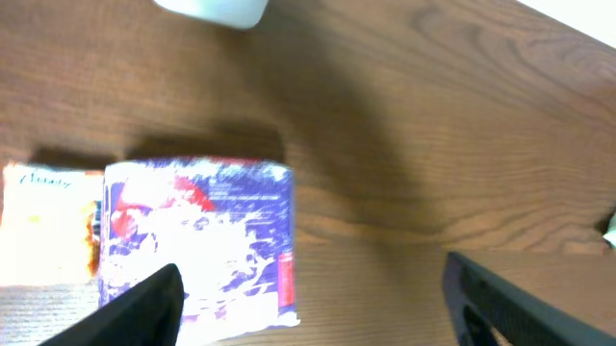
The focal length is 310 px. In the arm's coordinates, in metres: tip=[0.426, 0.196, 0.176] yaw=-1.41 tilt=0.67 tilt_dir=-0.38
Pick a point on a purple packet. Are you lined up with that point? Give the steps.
Purple packet: at (197, 211)
Going straight down, the gripper lands at: (237, 246)
Error right in the image: about -0.026 m
Error up in the image: about 0.022 m
Image right, in the arm's axes = (cos(yaw), sin(yaw)) = (cos(-1.41), sin(-1.41)) = (0.160, -0.987)
Image up, in the arm's axes = (-sin(yaw), cos(yaw)) = (0.987, 0.160)
Move = error right * image right + error up * image up = -0.026 * (0.160, -0.987) + 0.022 * (0.987, 0.160) = (0.018, 0.029) m
Goal = tip + move = (0.426, 0.196) + (0.018, 0.029) = (0.444, 0.225) m
Distance to move = sqrt(0.018^2 + 0.029^2) = 0.034 m
Lined up (within 0.02 m)? 0.034 >= 0.02, so no
